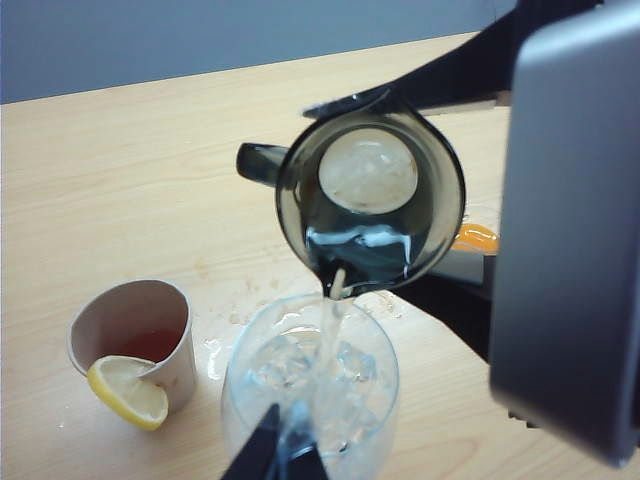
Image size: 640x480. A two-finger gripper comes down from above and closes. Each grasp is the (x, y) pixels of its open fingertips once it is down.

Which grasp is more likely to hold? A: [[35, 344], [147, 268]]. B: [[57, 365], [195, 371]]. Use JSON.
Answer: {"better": "B", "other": "misses"}

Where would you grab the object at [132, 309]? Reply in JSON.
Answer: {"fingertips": [[64, 339], [196, 362]]}

